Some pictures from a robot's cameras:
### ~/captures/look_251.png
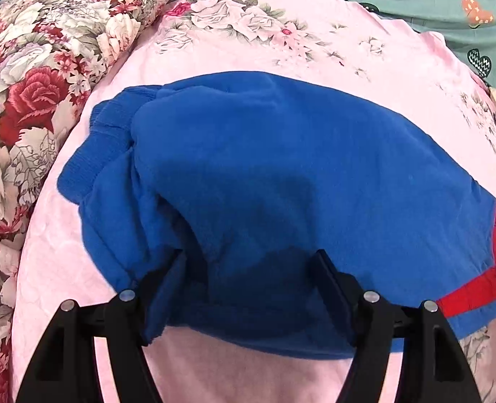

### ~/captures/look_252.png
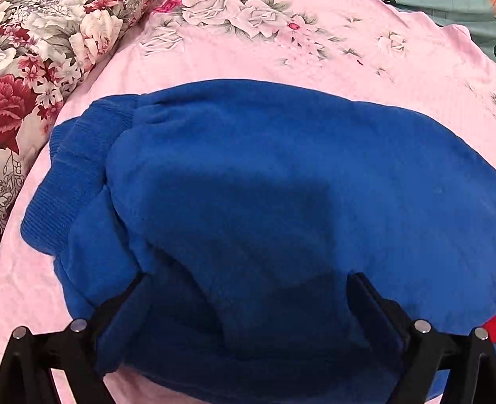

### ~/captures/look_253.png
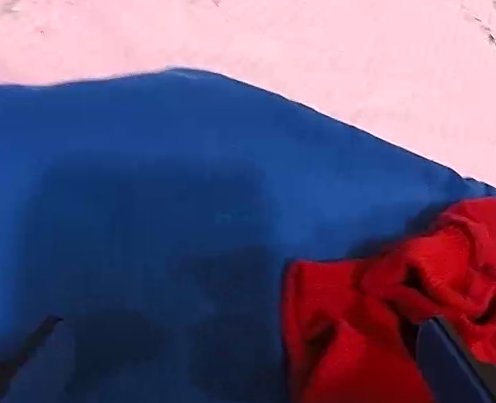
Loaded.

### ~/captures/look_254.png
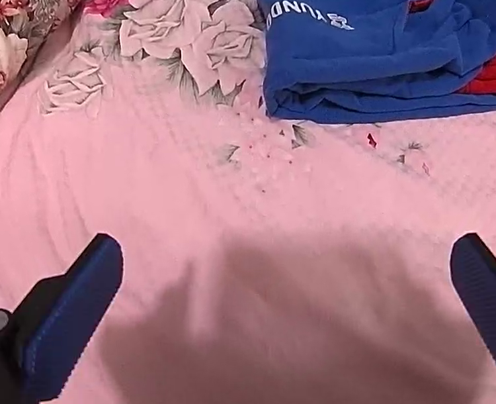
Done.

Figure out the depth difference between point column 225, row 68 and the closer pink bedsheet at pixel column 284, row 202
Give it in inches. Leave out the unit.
2
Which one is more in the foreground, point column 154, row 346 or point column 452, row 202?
point column 154, row 346
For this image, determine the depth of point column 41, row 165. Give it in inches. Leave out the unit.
10
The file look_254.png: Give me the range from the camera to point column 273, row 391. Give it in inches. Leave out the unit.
7
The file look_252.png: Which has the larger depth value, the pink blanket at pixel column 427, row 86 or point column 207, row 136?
pink blanket at pixel column 427, row 86
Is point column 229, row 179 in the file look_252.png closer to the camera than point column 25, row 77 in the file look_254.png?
Yes.
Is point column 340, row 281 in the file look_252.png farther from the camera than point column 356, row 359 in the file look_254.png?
No.
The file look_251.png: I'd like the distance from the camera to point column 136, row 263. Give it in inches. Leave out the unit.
4
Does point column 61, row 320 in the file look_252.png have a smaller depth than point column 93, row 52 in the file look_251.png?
Yes.
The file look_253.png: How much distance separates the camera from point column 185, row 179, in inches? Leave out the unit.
7
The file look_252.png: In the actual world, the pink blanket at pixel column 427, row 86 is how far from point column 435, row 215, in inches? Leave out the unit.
8
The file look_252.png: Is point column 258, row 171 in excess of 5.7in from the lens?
No.
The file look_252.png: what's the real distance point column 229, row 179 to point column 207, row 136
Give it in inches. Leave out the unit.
1
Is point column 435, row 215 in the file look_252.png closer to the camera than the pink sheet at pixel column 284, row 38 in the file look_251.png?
Yes.
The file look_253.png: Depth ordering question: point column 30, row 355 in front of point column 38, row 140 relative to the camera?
Yes.
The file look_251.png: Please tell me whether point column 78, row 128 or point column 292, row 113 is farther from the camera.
point column 78, row 128
